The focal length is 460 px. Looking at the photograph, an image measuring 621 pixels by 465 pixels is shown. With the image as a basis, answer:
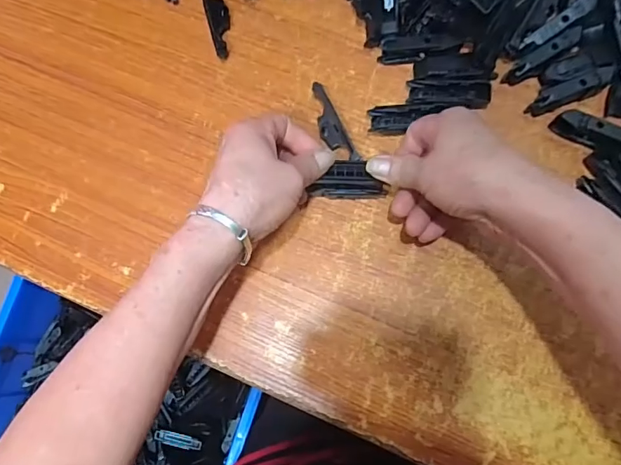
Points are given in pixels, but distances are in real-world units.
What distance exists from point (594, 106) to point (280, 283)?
0.30 meters

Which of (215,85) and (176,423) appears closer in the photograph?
(215,85)

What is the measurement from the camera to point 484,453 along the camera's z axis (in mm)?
349

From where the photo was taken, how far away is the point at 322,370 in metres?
0.37

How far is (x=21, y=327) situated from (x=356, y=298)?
0.58 meters

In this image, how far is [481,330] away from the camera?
374 millimetres

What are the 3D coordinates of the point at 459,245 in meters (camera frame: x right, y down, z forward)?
(0.121, 0.013, 0.393)

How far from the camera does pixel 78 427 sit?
0.24 m

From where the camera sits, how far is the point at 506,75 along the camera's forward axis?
0.42 m

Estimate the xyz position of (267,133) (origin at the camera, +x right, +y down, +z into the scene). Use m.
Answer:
(-0.033, -0.070, 0.342)

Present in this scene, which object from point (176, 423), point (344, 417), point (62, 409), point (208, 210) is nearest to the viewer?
point (62, 409)

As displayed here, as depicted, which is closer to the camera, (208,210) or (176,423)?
(208,210)

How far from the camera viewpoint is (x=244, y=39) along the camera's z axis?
1.440 feet

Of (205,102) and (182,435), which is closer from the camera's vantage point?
(205,102)

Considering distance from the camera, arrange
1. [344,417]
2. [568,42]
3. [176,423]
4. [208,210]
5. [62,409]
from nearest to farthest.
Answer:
[62,409]
[208,210]
[344,417]
[568,42]
[176,423]

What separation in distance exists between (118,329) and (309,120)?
0.25 m

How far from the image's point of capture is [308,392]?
36.2cm

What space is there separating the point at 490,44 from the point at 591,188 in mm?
141

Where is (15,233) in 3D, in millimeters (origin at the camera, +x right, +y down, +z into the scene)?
(-267, 2, 396)

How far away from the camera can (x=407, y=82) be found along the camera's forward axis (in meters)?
0.42

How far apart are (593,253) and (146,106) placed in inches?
14.43

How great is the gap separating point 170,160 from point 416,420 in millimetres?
303

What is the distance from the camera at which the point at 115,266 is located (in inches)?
15.35
